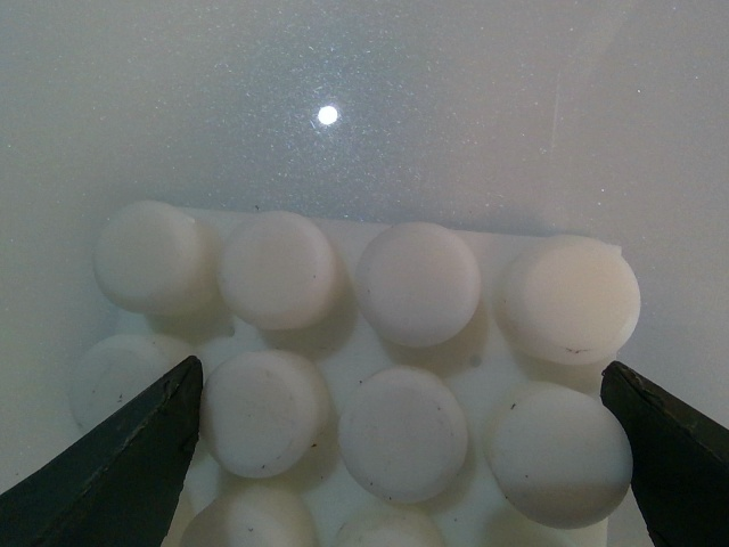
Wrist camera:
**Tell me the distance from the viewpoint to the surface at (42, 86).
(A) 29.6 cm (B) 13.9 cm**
(B) 13.9 cm

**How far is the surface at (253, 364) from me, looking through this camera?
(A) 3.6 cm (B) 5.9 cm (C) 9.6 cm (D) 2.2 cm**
(C) 9.6 cm

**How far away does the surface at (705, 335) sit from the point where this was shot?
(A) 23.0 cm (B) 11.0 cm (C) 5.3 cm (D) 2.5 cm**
(B) 11.0 cm

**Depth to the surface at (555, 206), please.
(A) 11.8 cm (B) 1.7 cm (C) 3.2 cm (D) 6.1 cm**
(A) 11.8 cm

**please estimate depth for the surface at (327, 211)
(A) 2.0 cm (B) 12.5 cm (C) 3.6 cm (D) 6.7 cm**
(B) 12.5 cm

